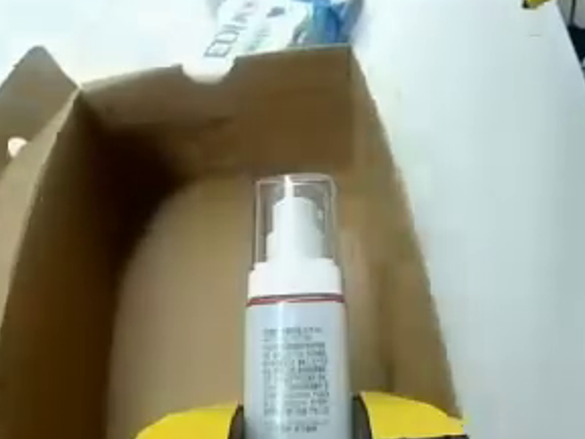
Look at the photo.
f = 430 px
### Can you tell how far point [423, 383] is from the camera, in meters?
0.137

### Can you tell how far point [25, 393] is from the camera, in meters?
0.135

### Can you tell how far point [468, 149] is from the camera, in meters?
0.292

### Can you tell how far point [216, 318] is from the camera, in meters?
0.222

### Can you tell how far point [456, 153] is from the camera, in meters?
0.290

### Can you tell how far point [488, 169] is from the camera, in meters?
0.280

